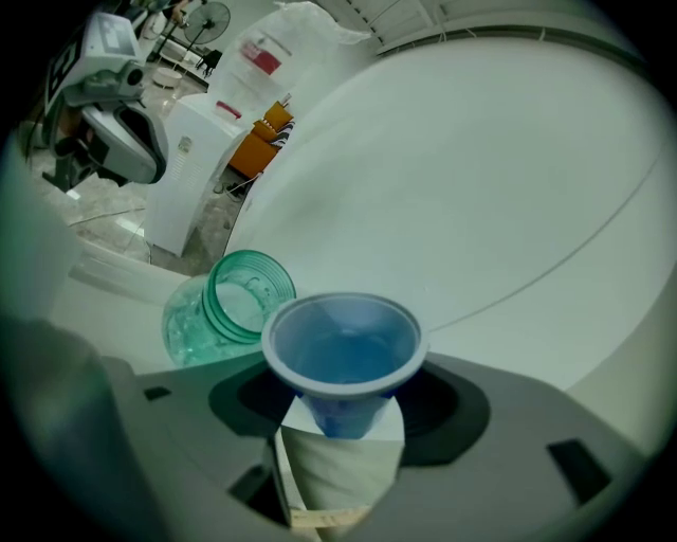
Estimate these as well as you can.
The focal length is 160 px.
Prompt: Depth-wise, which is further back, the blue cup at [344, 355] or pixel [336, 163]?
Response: pixel [336, 163]

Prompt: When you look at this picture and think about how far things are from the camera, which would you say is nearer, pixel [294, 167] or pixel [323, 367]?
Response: pixel [323, 367]

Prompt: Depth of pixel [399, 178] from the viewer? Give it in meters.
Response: 0.216 meters

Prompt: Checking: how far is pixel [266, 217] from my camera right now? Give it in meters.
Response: 0.572 meters

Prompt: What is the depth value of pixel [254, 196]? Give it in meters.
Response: 0.993 meters

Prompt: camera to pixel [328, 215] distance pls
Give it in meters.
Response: 0.294 meters

